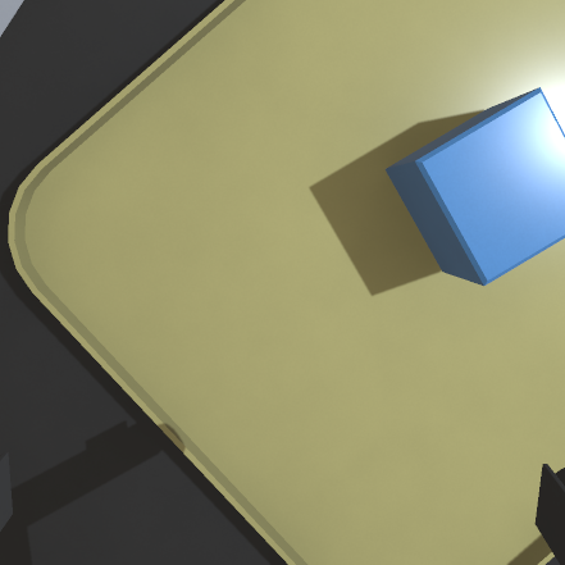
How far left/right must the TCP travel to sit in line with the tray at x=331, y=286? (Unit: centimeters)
Right 1.9 centimeters.
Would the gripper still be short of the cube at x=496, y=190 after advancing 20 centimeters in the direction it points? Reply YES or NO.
NO.
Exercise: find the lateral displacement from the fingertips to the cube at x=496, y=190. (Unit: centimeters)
Right 6.6 centimeters.
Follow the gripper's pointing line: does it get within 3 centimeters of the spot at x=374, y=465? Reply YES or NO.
NO.
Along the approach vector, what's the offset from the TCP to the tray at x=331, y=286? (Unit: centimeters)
12.8 centimeters.
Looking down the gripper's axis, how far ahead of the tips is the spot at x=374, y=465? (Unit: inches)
4.7 inches.
